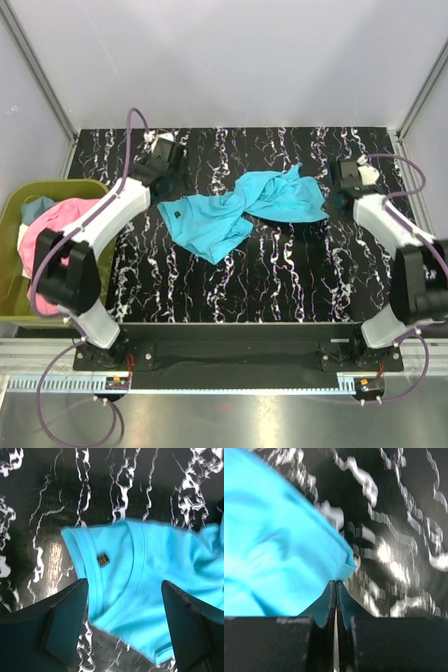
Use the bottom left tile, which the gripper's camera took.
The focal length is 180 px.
How big is the sideways gap from the hand to the small label at [102, 560], and which way? Reply in plain English.
Measured sideways from the fingers, the position of the small label at [102, 560] is 3.4 cm left.
I'd like the distance from the camera to the small label at [102, 560]. Reply in plain English.
The distance from the camera to the small label at [102, 560] is 26.4 cm.
